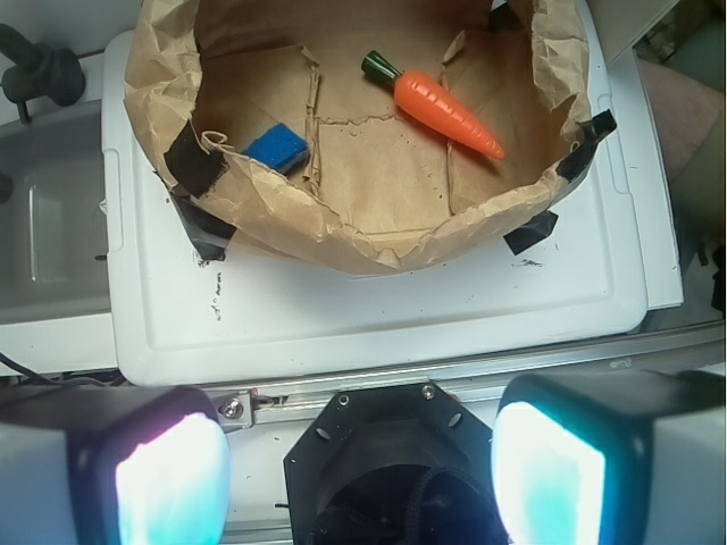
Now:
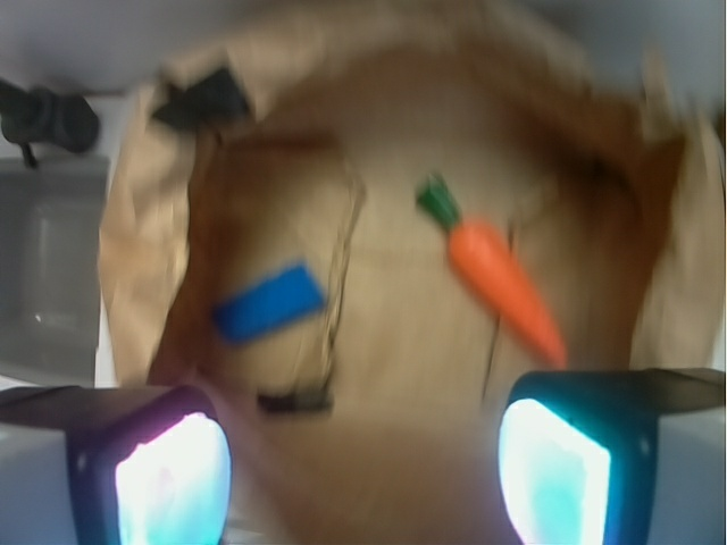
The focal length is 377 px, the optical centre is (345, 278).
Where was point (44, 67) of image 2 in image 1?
[41, 27]
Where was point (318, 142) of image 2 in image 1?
[277, 44]
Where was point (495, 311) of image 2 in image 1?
[443, 143]
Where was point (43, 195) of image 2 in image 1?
[41, 145]
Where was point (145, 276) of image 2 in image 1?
[171, 87]
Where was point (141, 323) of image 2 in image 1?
[174, 108]
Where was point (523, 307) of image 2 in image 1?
[461, 123]
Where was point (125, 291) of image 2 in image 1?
[157, 94]
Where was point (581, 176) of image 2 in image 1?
[481, 32]
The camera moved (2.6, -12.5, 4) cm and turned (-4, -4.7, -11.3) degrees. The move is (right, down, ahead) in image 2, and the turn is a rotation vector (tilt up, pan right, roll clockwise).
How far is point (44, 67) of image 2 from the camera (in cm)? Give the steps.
Same point in image 1: (41, 27)
Lens distortion: too large to triangulate
Depth ≈ 23.3 cm
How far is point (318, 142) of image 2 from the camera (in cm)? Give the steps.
Same point in image 1: (277, 44)
Lens distortion: too large to triangulate
Depth ≈ 23.9 cm
